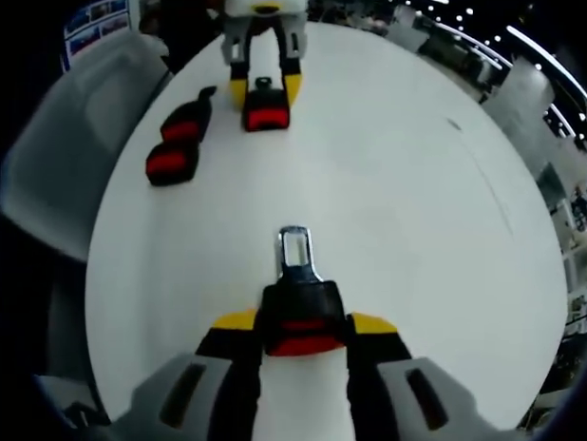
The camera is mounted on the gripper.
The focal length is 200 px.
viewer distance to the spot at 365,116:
25 centimetres
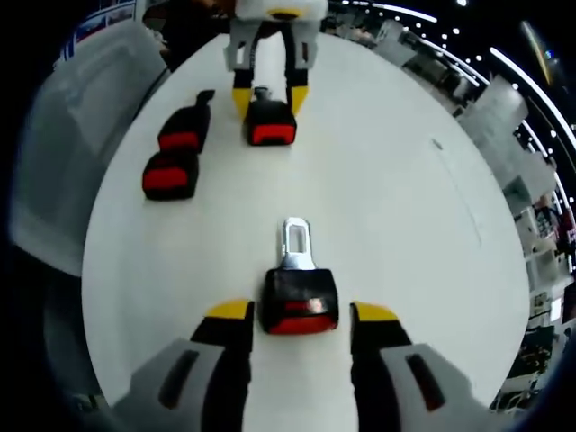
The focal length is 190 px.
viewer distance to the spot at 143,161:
16 centimetres
